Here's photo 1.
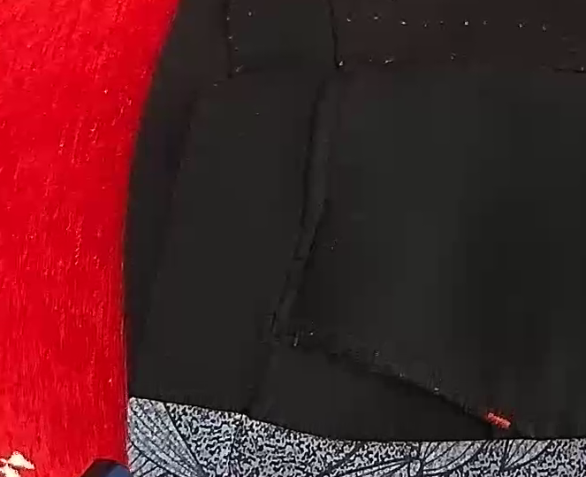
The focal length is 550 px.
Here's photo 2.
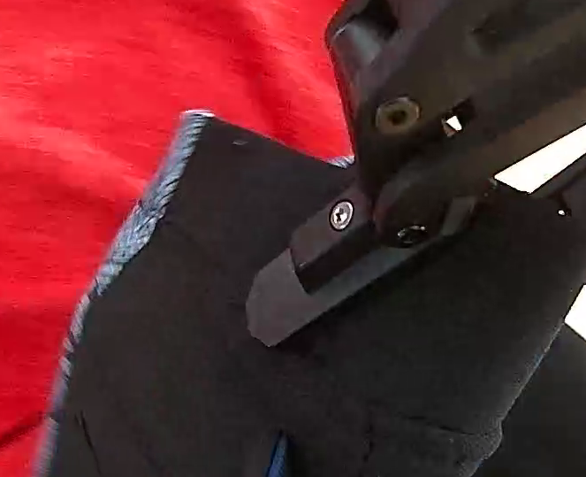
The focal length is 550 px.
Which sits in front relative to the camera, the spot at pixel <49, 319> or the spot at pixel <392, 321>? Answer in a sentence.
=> That's the spot at pixel <392, 321>.
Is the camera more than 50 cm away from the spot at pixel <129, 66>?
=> No.
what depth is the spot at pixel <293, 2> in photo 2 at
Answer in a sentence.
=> I'd say 32.6 cm.
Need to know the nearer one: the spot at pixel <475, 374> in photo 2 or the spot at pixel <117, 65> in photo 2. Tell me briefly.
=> Looks like the spot at pixel <475, 374> in photo 2.
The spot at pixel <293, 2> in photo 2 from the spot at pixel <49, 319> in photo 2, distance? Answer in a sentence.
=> My estimate is 25.4 cm.
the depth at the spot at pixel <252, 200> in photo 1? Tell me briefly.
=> About 17.9 cm.
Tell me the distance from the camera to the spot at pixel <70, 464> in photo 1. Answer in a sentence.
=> I'd say 20.2 cm.
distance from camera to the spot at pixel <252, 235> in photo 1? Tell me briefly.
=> Looks like 17.7 cm.
